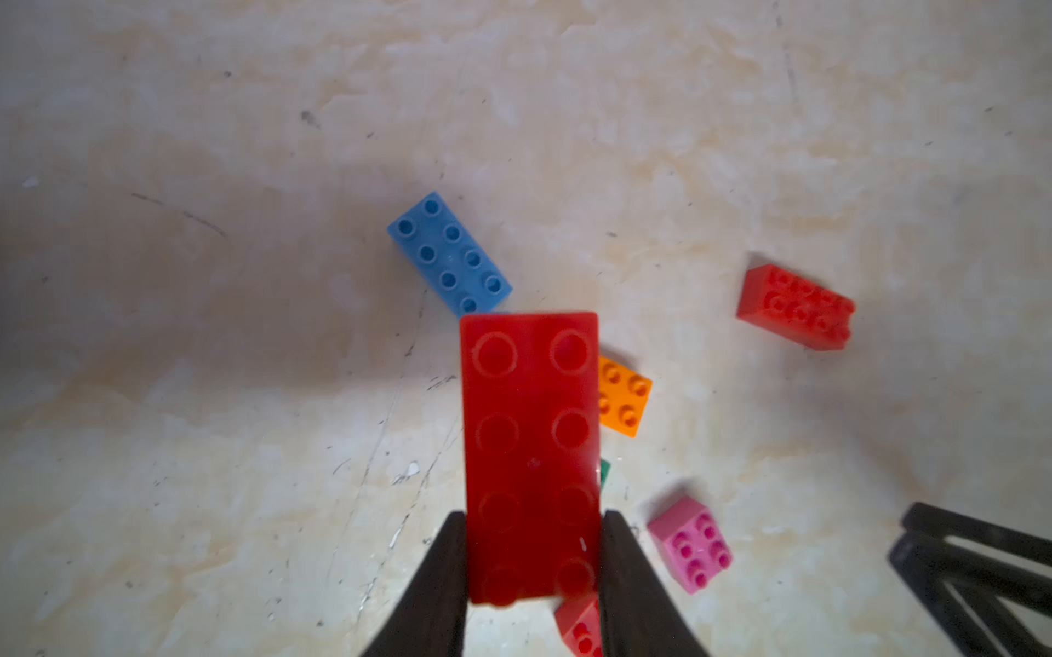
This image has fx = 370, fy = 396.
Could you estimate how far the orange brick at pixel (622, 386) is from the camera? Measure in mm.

approximately 199 millimetres

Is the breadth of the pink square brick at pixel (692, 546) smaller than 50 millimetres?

yes

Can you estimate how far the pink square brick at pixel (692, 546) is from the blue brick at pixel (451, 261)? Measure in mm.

approximately 187 millimetres

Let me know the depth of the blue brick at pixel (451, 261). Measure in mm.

approximately 188 millimetres

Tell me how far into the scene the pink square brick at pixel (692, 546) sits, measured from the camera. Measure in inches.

approximately 8 inches

